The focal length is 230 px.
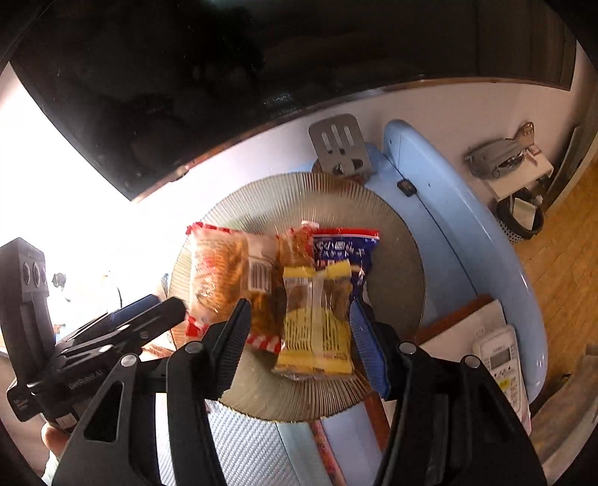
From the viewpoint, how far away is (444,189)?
0.682 ft

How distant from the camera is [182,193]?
0.312 meters

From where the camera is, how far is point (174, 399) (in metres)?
0.047

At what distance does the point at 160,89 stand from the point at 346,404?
267mm

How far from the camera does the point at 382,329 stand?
87mm

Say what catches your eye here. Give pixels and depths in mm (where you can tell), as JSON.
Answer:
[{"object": "yellow packet", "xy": [314, 333], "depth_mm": 161}, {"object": "glass plate", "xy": [404, 262]}]

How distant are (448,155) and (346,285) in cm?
42.5

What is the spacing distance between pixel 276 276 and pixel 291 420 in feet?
0.412

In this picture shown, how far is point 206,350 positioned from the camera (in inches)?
2.91

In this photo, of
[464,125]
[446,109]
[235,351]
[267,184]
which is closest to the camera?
[235,351]

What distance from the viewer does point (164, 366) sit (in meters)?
0.066

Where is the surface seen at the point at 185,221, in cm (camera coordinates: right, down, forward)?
(-19.6, -4.3, 36.1)

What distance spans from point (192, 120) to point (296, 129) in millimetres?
173

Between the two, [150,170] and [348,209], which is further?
[348,209]

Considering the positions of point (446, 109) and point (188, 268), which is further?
point (446, 109)

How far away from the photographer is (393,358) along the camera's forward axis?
0.234 ft

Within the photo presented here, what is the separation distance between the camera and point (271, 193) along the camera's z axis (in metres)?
0.268

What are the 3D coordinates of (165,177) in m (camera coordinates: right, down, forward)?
(-0.119, -0.061, 0.171)
